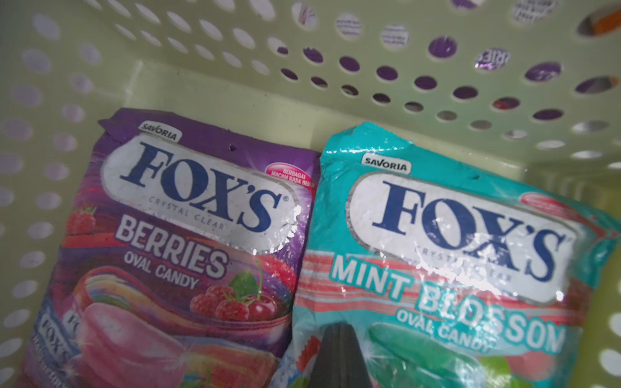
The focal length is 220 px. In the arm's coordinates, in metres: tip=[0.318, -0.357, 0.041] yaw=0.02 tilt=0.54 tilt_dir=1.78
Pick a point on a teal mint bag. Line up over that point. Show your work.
Teal mint bag: at (451, 259)
Spot straight below the gripper: (326, 327)
Error right in the image ≈ 0.053 m
Error up in the image ≈ 0.029 m
Image right, in the arm's axes = (cos(yaw), sin(yaw)) = (cos(0.02), sin(0.02)) = (1.000, 0.020)
Image up, in the arm's axes = (-sin(yaw), cos(yaw)) = (-0.020, 1.000)
Move = error right * image right + error up * image up = 0.053 * (1.000, 0.020) + 0.029 * (-0.020, 1.000) = (0.052, 0.030) m
Target = tip + move = (0.318, -0.357) + (0.052, 0.030) = (0.370, -0.327) m
Distance to move = sqrt(0.052^2 + 0.030^2) = 0.060 m
Lined up before the move (within 0.02 m)? 0.060 >= 0.02, so no
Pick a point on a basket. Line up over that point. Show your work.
Basket: at (490, 80)
Spot straight below the gripper: (326, 327)
Error right in the image ≈ 0.061 m
Error up in the image ≈ 0.092 m
Image right, in the arm's axes = (cos(yaw), sin(yaw)) = (cos(0.02), sin(0.02)) = (1.000, 0.020)
Image up, in the arm's axes = (-sin(yaw), cos(yaw)) = (-0.020, 1.000)
Move = error right * image right + error up * image up = 0.061 * (1.000, 0.020) + 0.092 * (-0.020, 1.000) = (0.059, 0.093) m
Target = tip + move = (0.318, -0.357) + (0.059, 0.093) = (0.377, -0.264) m
Distance to move = sqrt(0.059^2 + 0.093^2) = 0.110 m
Lined up before the move (within 0.02 m)? 0.110 >= 0.02, so no
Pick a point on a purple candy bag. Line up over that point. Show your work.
Purple candy bag: at (167, 307)
Spot straight below the gripper: (326, 327)
Error right in the image ≈ -0.082 m
Error up in the image ≈ 0.004 m
Image right, in the arm's axes = (cos(yaw), sin(yaw)) = (cos(0.02), sin(0.02)) = (1.000, 0.020)
Image up, in the arm's axes = (-sin(yaw), cos(yaw)) = (-0.020, 1.000)
Move = error right * image right + error up * image up = -0.082 * (1.000, 0.020) + 0.004 * (-0.020, 1.000) = (-0.082, 0.002) m
Target = tip + move = (0.318, -0.357) + (-0.082, 0.002) = (0.236, -0.355) m
Distance to move = sqrt((-0.082)^2 + 0.002^2) = 0.082 m
Lined up before the move (within 0.02 m)? 0.082 >= 0.02, so no
